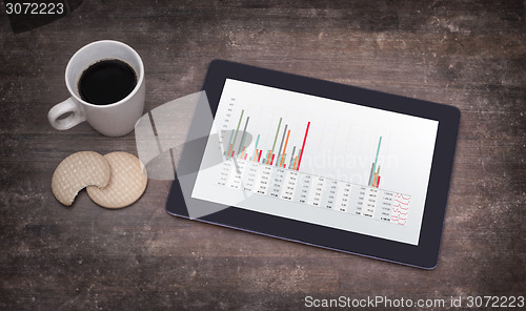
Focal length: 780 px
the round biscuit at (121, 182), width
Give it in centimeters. It's about 5.6cm across.
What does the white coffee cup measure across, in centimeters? It's about 7.8cm across.
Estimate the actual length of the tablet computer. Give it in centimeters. 25.3cm end to end.
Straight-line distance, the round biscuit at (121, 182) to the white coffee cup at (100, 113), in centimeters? About 7.6cm.
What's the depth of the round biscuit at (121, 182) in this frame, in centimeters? It's roughly 74.5cm from the lens.
